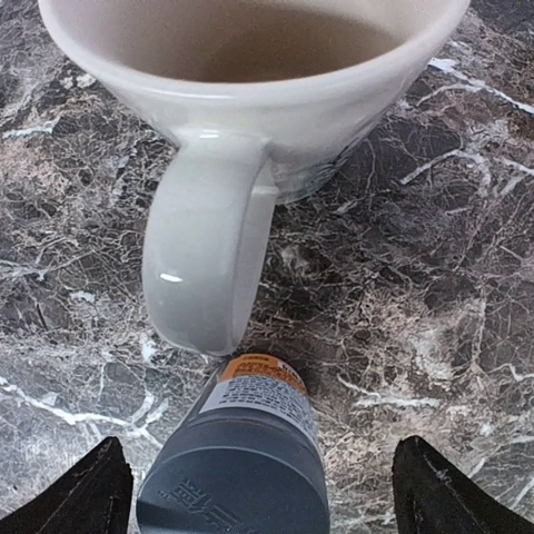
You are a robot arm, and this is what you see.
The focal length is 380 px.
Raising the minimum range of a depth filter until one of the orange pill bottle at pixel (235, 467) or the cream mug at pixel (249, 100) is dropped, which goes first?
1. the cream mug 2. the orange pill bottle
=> 1
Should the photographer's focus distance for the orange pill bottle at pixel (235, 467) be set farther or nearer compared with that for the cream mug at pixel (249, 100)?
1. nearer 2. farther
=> 2
